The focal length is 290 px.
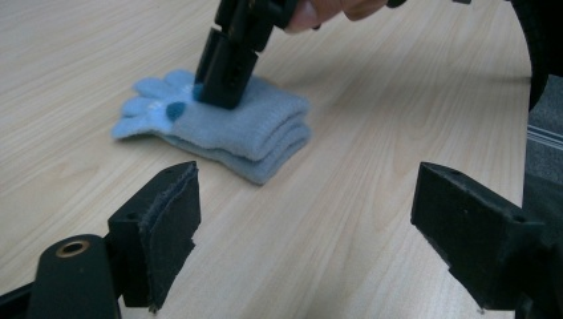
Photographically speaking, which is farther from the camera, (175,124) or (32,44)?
(32,44)

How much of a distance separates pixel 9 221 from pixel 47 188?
0.02 metres

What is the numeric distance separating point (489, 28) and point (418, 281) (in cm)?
31.9

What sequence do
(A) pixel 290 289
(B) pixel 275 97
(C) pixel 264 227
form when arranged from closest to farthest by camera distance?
(A) pixel 290 289 → (C) pixel 264 227 → (B) pixel 275 97

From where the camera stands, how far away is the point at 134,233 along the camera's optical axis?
2.45 inches

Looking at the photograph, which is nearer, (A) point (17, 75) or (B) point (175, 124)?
(B) point (175, 124)

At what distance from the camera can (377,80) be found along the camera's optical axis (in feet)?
0.83

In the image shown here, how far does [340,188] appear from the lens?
0.18 meters

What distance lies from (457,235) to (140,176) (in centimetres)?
17.2

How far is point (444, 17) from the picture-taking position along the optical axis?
337 millimetres

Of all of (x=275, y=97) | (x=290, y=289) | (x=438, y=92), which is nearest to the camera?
(x=290, y=289)

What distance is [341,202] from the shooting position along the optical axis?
0.558 feet

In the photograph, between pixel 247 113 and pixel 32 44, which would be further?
pixel 32 44

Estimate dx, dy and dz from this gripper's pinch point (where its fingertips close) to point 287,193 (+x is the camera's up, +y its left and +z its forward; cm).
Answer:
(-1.3, 0.6, 6.0)

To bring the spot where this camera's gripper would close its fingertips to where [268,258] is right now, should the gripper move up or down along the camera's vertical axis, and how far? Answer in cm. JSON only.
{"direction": "down", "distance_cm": 4.3}

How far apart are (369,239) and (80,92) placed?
25.1cm

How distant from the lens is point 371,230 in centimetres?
15.8

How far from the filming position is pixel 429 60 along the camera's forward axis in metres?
0.28

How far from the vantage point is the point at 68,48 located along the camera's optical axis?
28.4cm

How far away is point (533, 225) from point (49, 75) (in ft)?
1.10

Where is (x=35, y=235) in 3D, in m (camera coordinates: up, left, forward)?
(-0.041, 0.133, 0.154)

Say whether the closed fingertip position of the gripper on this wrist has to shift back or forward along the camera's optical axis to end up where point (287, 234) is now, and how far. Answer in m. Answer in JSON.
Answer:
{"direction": "forward", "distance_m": 0.043}

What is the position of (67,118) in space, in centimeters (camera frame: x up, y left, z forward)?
(3.1, 16.2, 21.6)

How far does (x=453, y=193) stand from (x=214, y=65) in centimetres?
13.6

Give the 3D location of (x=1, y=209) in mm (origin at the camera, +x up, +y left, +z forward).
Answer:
(-28, 160, 164)

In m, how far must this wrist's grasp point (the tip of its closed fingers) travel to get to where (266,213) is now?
0.06

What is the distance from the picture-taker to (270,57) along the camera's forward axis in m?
0.27
